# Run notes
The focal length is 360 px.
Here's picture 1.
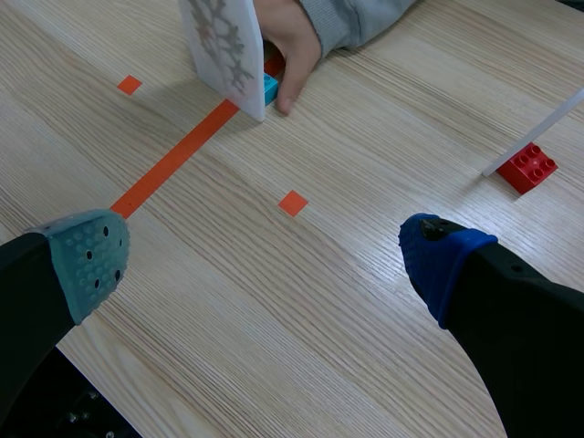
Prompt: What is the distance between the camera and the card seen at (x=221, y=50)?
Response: 30.6 centimeters.

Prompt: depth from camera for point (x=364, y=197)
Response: 32.6 centimeters.

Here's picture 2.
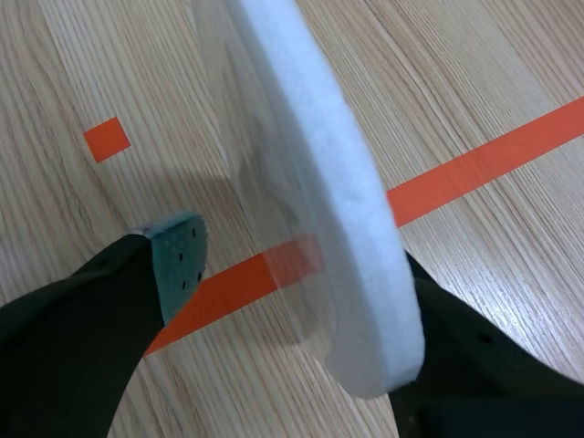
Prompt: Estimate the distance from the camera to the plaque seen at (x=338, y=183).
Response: 6.1 centimeters.

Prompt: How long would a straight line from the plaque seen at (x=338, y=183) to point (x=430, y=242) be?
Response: 14.6 centimeters.

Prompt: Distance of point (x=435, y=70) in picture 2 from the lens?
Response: 21.7 centimeters.

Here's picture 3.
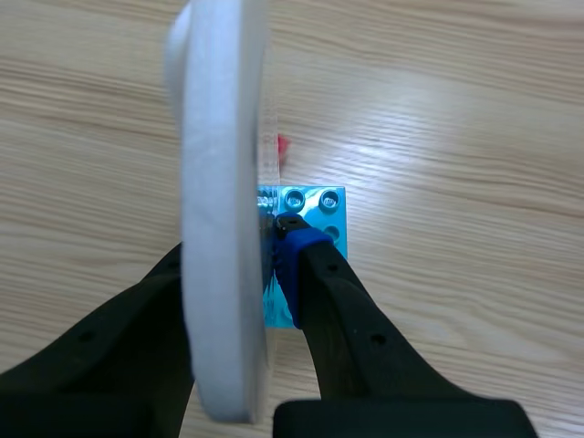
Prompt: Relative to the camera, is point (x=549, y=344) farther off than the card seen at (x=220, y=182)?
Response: Yes.

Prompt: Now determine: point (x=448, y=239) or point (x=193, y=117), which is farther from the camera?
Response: Point (x=448, y=239).

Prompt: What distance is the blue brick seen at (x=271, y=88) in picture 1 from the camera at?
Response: 35.0 centimeters.

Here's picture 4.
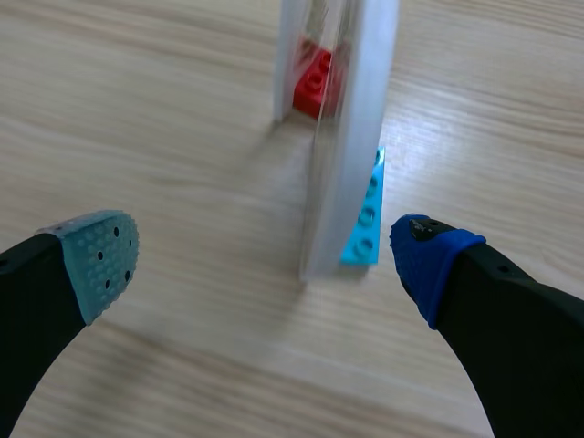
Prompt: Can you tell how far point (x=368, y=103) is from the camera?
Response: 7.6 centimeters.

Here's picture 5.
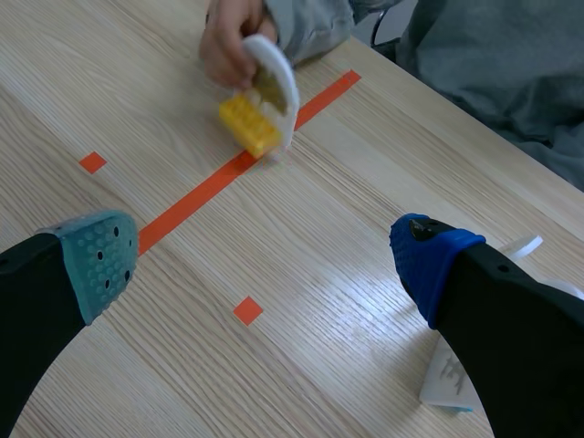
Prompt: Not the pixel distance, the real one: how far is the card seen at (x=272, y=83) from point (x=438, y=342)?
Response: 29.6 centimeters.

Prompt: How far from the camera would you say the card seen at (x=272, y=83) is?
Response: 34.4 centimeters.

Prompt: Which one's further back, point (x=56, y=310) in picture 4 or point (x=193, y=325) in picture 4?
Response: Point (x=193, y=325) in picture 4.

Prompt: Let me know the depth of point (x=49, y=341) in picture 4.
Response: 8.6 centimeters.

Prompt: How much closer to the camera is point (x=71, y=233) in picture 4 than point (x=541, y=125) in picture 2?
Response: 12.1 centimeters.

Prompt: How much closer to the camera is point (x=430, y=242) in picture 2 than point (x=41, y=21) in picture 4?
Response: 5.1 centimeters.

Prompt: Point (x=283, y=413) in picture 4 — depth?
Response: 18.3 centimeters.

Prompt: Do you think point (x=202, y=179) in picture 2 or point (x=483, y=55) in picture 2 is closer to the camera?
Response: Point (x=202, y=179) in picture 2.

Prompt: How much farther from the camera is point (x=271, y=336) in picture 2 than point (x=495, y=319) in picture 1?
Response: 9.6 centimeters.

